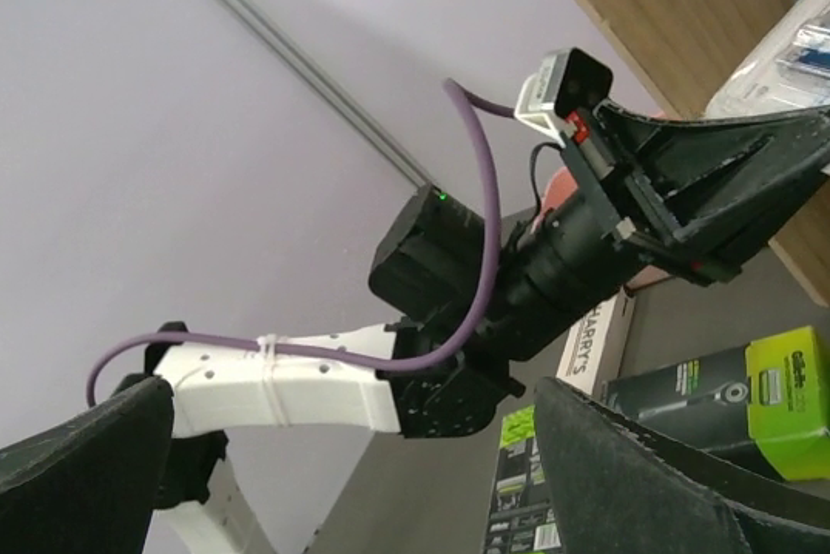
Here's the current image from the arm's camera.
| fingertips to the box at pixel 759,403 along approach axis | 5.9 inches. |
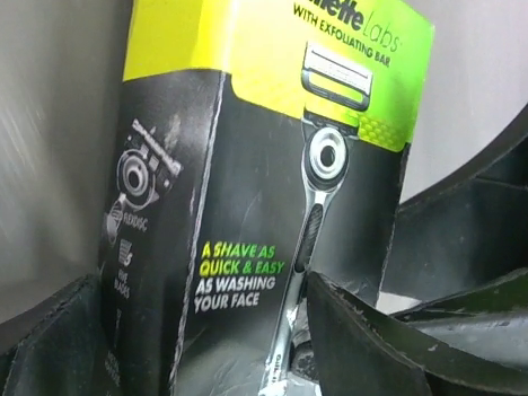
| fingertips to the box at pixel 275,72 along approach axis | 1.1 inches. |
